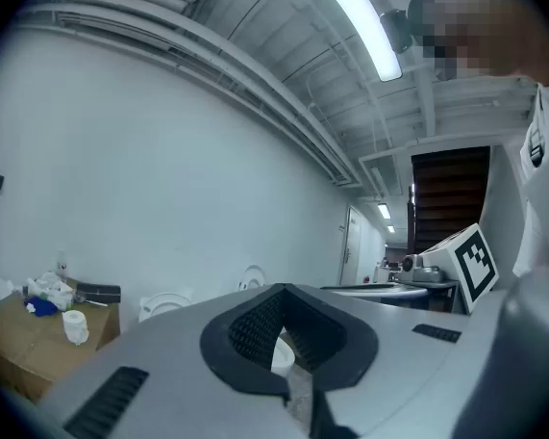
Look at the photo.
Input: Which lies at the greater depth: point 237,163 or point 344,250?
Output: point 344,250
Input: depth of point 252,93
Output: about 4.0 feet
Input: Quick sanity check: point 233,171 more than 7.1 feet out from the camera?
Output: nope
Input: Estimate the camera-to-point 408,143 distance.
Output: about 3.9 feet
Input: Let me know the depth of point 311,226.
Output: about 6.7 feet
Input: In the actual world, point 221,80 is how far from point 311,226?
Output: about 6.9 feet
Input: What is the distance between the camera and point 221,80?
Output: about 3.4 feet
